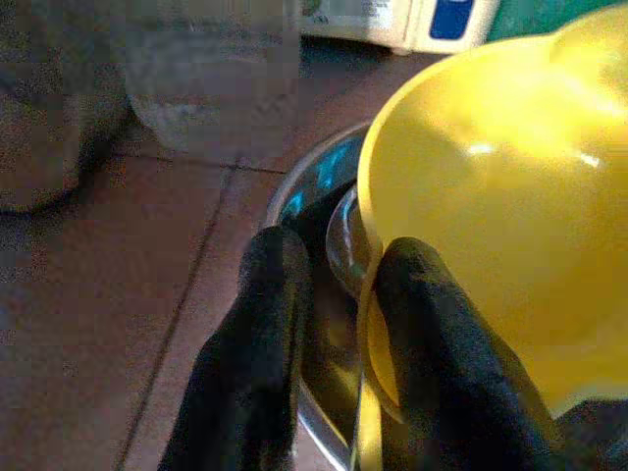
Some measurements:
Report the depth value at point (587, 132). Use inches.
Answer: The depth is 5.8 in.
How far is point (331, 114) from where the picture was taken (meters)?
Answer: Estimated at 0.218 m.
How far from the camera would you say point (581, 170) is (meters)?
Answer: Its depth is about 0.149 m.
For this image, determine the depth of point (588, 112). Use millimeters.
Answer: 145 mm from the camera.
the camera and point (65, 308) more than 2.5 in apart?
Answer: yes
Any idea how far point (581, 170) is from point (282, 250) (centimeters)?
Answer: Close to 12.8 cm.
